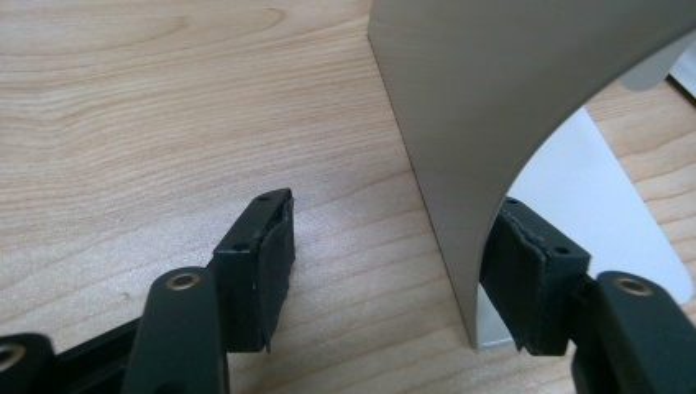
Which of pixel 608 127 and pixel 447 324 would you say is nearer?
pixel 447 324

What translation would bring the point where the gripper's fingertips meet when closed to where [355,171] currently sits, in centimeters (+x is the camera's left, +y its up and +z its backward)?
(0.7, 1.7, -1.3)

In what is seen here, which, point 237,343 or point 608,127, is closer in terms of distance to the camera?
point 237,343

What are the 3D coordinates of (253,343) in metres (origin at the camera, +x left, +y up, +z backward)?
(0.019, -0.029, -0.070)

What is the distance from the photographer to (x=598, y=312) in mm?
60

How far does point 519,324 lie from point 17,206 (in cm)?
13.9

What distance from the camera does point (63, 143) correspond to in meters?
0.117

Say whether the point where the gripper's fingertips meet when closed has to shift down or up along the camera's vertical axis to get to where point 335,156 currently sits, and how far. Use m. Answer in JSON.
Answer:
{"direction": "up", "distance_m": 0.022}

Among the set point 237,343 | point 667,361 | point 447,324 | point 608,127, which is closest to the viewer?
point 667,361

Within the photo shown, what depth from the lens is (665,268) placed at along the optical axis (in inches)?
4.82

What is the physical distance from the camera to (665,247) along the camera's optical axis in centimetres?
12.7

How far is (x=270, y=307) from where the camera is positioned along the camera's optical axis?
0.075 meters

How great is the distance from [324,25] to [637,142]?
0.479 ft

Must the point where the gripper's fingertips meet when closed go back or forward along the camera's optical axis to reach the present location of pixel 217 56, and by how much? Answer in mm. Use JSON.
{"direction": "forward", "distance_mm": 31}

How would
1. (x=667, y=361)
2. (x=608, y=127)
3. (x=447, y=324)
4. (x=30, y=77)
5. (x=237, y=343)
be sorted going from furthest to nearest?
(x=608, y=127)
(x=30, y=77)
(x=447, y=324)
(x=237, y=343)
(x=667, y=361)

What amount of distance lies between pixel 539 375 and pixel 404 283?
0.149ft

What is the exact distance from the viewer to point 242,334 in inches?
2.77

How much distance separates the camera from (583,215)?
0.424ft

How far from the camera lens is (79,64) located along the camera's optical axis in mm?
134

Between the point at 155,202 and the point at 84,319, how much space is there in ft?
0.120

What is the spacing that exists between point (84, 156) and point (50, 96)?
1.24 inches

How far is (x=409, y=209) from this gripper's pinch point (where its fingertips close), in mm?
14

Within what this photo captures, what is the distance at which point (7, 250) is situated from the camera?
0.099 metres

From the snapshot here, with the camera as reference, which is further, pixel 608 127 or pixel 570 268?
pixel 608 127

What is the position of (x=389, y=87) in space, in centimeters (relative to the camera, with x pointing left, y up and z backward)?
(-1.6, 4.4, -14.1)

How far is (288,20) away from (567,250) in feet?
0.483

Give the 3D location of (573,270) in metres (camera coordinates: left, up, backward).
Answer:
(-0.042, -0.013, -0.066)
